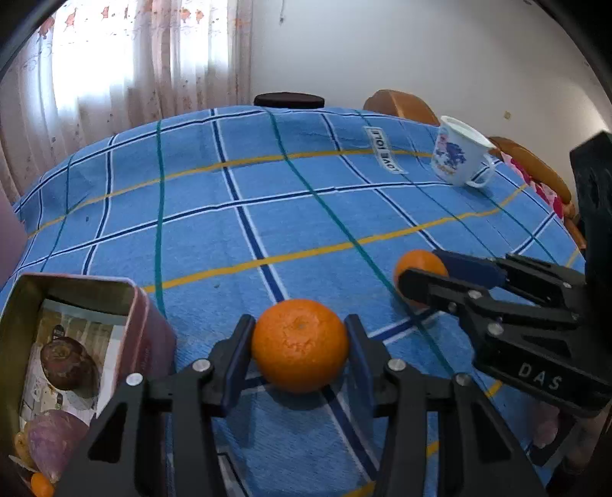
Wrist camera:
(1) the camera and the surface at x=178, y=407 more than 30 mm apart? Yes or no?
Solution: Yes.
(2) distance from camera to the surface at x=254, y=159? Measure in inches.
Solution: 10.4
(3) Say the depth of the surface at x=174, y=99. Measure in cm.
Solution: 100.9
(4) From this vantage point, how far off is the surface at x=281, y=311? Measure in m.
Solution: 0.106
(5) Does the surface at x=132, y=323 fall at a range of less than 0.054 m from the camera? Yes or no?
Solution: No.
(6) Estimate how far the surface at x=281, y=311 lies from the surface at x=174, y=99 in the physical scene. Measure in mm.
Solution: 1539
